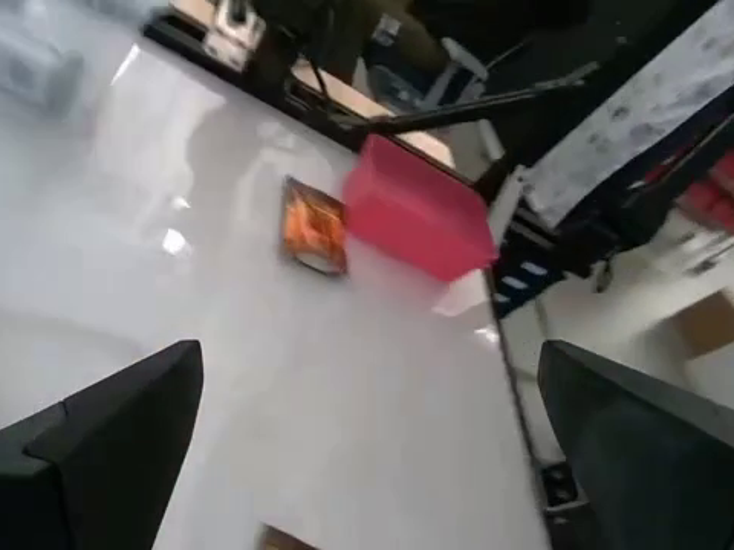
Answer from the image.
Which is nearer to the camera, would you say: point column 194, row 488 or point column 491, row 433? -> Point column 194, row 488, I think.
Which is nearer to the camera, would you say: point column 320, row 485 or point column 656, row 356? -> Point column 320, row 485, I think.
Which is nearer to the camera, would you say: point column 320, row 446 or point column 320, row 126? -> Point column 320, row 446, I think.
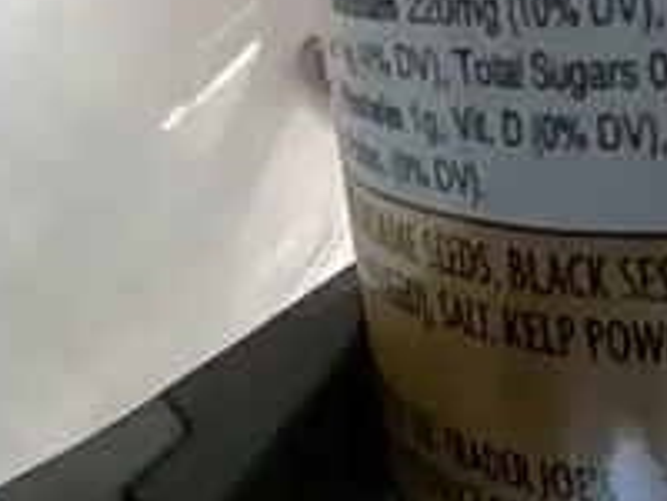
Which is nearer to the camera, would you say: point column 105, row 275 or point column 621, row 489? -> Point column 621, row 489, I think.
Which is nearer to the camera, would you say: point column 148, row 135 or point column 621, row 359? -> Point column 621, row 359, I think.
Which is nearer to the camera, would you say: point column 441, row 379 or point column 295, row 248? -> Point column 441, row 379, I think.
